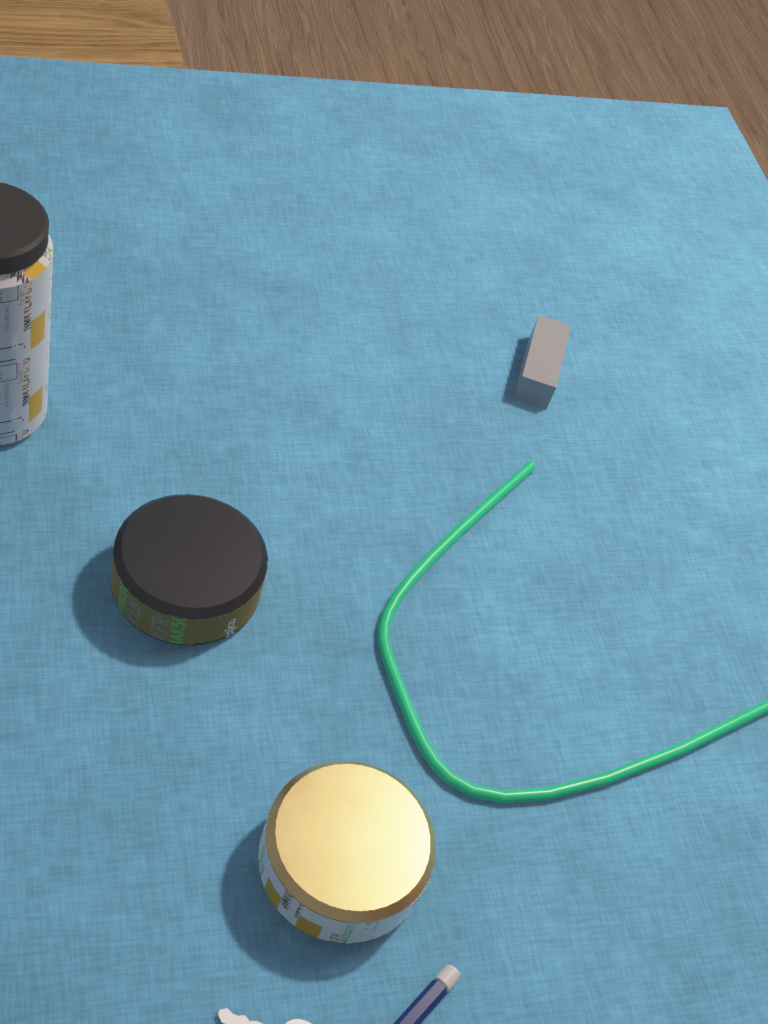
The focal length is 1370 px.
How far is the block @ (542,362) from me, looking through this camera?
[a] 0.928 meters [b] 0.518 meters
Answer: [a] 0.928 meters
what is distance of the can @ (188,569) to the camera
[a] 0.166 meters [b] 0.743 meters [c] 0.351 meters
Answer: [b] 0.743 meters
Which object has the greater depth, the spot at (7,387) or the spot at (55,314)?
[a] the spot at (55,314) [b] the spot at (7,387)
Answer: [a] the spot at (55,314)
